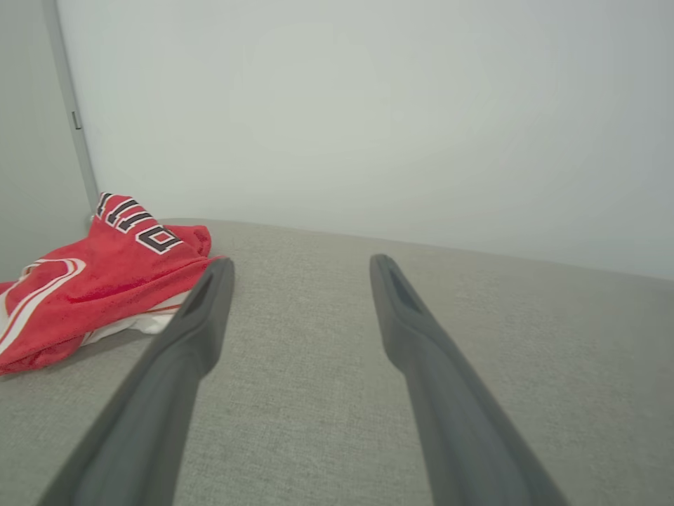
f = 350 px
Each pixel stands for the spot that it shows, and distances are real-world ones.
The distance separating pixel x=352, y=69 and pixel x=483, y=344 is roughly 48.7cm.
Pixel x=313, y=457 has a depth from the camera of 21.8cm.
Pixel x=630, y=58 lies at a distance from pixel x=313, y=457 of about 70.6cm.
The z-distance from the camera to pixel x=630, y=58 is 52.0cm.
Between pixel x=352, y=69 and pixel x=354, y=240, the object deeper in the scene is pixel x=352, y=69.
